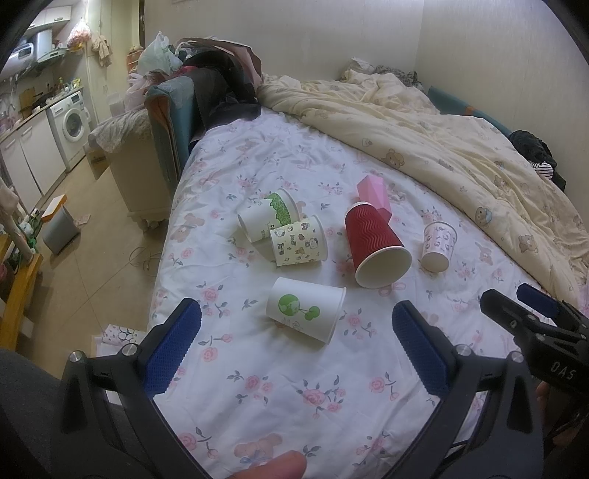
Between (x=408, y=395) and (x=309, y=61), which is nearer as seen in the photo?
(x=408, y=395)

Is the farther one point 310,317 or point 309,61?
point 309,61

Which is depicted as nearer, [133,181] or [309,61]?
[133,181]

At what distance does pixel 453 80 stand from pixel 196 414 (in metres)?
1.925

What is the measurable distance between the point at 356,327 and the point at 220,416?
8.11 inches

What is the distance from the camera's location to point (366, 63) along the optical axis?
1243mm

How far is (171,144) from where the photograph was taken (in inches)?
18.03

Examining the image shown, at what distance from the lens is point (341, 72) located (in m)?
1.316

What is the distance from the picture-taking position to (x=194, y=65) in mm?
784

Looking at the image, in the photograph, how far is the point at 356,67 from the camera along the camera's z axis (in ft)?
4.091

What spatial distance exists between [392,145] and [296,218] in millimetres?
405

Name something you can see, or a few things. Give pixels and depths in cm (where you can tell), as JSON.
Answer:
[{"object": "white sheet", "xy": [265, 387], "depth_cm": 21.0}, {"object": "plastic bag", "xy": [157, 55]}, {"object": "washing machine", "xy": [72, 123]}, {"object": "grey bin", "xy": [59, 230]}, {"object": "tiled floor", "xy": [99, 236]}, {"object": "cream quilt", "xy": [423, 122], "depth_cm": 78.0}]

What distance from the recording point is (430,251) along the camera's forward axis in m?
0.335

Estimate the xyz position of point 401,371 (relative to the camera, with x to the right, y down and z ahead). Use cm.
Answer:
(13.6, 17.5, 23.2)

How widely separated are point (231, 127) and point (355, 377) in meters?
0.716

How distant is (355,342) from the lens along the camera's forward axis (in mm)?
265

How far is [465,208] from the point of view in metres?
0.445

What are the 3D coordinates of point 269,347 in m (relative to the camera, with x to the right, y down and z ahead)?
(-0.032, 0.133, 0.248)
